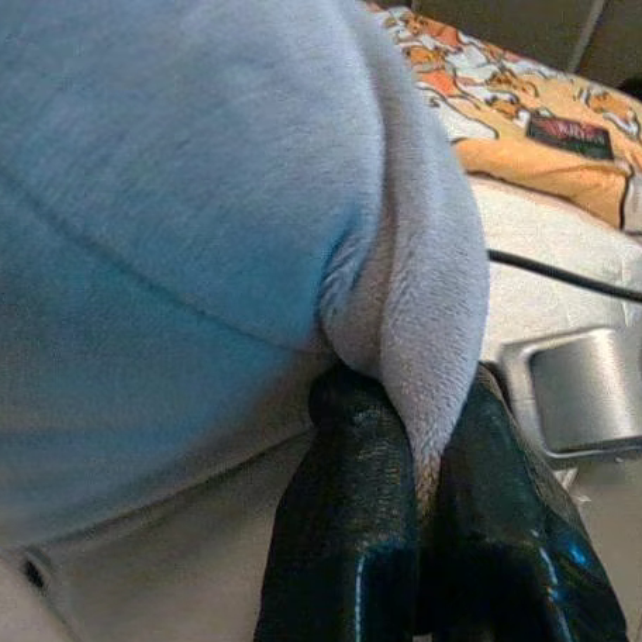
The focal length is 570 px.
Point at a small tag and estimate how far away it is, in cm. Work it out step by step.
Location: (584, 140)
Endpoints: (530, 123), (610, 146)
Size in pixels = √((610 - 530)² + (146 - 123)²) = 83 px
Physical size ≈ 13.4 cm
Depth = focal length · physical size / size in pixels = 570 · 13.4 / 83 = 92.0 cm
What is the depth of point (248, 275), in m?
0.072
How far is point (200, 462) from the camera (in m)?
0.103
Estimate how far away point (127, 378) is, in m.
0.078
